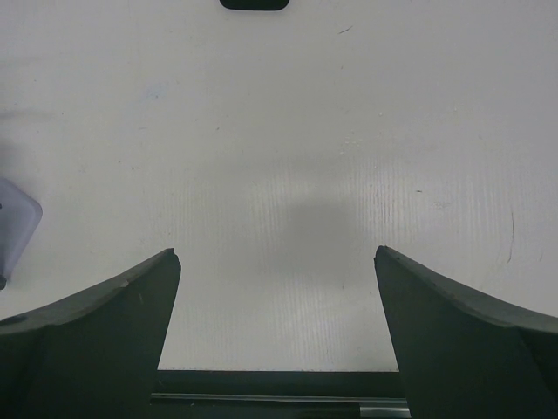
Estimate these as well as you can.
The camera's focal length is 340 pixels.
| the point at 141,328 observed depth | 10.9cm |
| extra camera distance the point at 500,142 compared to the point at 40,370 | 25.7cm |
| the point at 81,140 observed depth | 37.6cm |
